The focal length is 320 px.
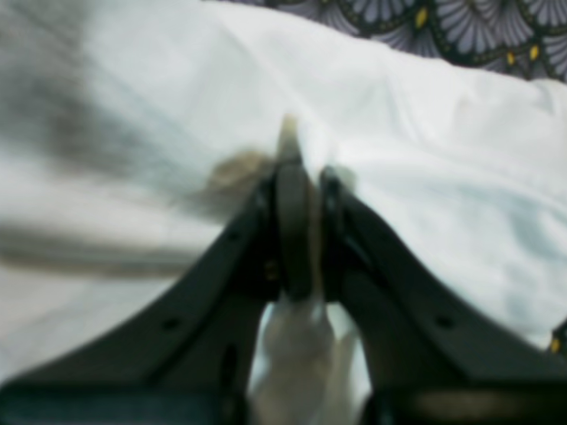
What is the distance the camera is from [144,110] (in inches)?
4.39

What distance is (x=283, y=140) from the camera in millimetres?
117

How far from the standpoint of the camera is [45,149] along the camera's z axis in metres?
0.111

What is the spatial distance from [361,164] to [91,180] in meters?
0.091

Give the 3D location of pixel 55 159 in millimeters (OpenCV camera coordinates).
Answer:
(-74, -17, 111)

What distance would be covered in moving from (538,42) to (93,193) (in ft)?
0.595

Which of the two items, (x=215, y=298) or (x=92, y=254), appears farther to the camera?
(x=92, y=254)

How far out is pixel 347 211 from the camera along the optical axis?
3.55 inches

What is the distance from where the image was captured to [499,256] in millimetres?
120

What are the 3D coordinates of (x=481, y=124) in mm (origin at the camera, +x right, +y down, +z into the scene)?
(76, -34, 118)

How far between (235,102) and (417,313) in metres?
0.091

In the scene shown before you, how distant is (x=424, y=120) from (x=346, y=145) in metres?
0.031

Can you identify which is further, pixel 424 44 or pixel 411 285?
pixel 424 44

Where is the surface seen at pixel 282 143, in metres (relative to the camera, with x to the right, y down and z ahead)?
(0.000, -0.025, 0.117)

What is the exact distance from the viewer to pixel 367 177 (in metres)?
0.115

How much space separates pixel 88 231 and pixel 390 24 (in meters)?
0.132

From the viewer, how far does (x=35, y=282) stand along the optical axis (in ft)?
0.367

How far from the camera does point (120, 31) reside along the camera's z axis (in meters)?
0.110

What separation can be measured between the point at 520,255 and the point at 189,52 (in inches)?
5.65

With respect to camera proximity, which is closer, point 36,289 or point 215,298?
point 215,298

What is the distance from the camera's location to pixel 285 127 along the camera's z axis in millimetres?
116
